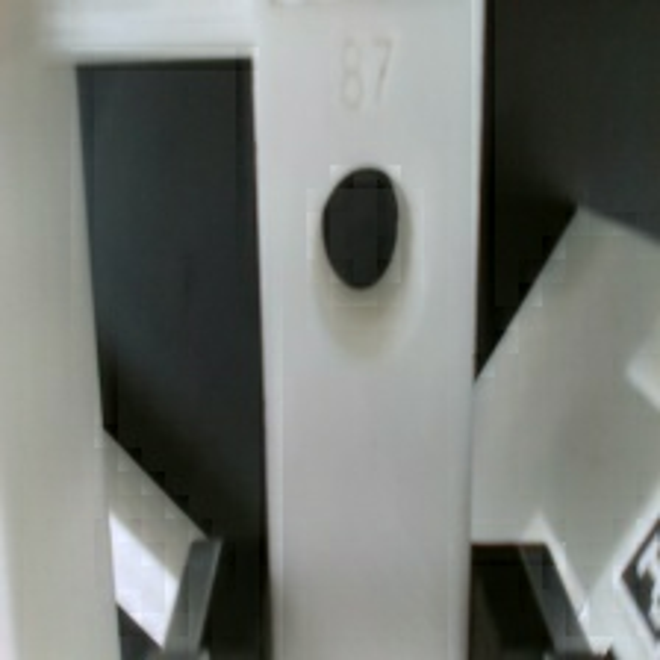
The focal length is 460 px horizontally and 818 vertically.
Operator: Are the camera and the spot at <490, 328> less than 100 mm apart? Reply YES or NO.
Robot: NO.
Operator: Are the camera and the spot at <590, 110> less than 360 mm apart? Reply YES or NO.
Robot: YES.
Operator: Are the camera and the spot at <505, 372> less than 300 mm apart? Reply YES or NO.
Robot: YES.
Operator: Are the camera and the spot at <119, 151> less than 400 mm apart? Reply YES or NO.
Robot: YES.
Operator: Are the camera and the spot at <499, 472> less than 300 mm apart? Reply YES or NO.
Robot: YES.
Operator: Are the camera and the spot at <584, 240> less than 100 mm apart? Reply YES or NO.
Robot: NO.
